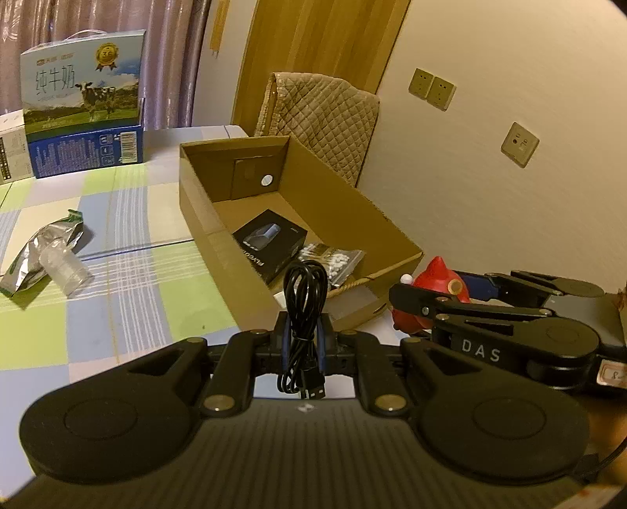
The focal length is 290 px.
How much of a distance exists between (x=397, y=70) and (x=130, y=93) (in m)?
0.827

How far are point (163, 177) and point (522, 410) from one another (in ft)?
2.089

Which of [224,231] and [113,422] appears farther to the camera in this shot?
[224,231]

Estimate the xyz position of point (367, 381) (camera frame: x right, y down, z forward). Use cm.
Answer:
(1.6, 3.4, 6.9)

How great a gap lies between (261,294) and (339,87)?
802mm

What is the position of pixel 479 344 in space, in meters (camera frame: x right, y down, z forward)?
(0.082, 0.045, 0.115)

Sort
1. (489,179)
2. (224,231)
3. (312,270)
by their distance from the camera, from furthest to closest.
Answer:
(489,179) → (224,231) → (312,270)

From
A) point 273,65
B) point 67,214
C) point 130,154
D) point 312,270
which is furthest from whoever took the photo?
point 273,65

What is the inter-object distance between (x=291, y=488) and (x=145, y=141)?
2.600 ft

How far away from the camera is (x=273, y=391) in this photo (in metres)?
0.305

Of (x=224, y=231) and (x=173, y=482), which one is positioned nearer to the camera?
(x=173, y=482)

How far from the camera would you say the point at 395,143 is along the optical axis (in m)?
0.922

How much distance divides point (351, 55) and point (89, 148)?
79.9 centimetres

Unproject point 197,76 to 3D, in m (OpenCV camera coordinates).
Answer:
(-0.579, -0.922, 1.294)

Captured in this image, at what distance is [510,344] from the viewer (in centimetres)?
10.1

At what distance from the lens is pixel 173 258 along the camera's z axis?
41.4cm

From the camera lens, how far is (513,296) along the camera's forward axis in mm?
172

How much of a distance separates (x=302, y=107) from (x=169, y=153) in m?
0.418

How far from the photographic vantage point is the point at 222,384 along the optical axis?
67mm

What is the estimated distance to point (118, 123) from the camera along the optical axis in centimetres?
47.8

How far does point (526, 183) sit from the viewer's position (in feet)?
1.850

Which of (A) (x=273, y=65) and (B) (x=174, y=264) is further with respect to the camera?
(A) (x=273, y=65)

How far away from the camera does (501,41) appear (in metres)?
0.496
